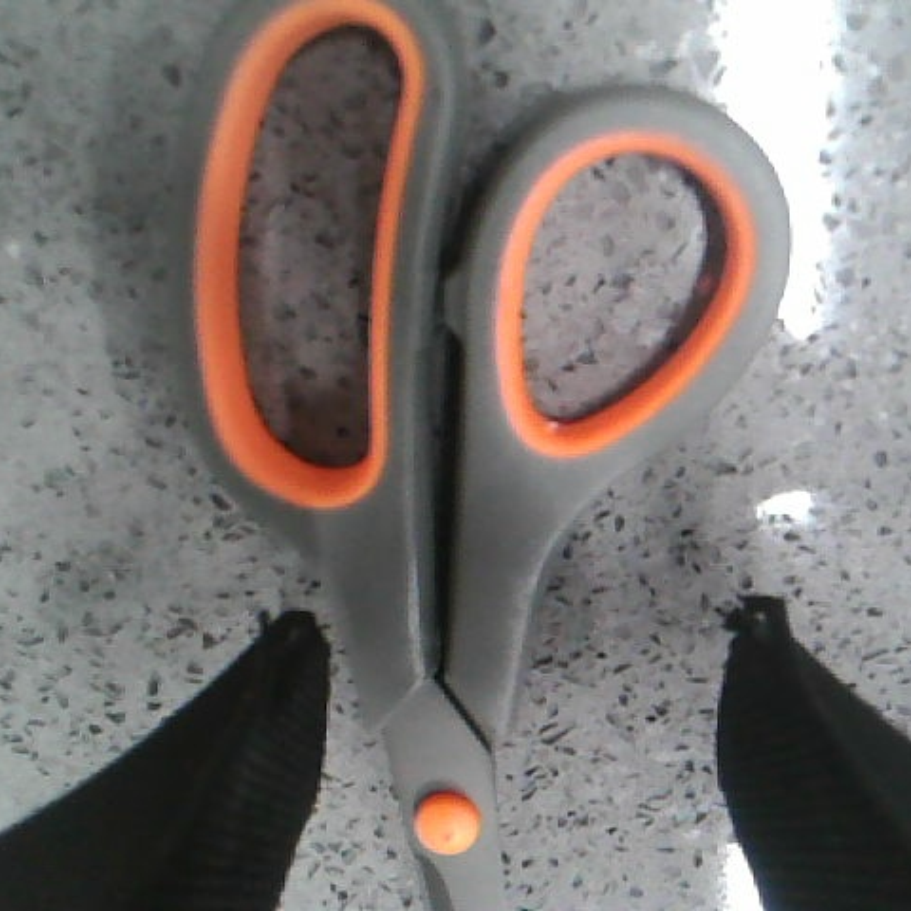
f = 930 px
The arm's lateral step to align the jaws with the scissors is 0.014 metres to the left.
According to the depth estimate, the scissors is 0.132 metres from the camera.
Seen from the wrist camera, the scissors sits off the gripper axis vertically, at 0.008 metres up.
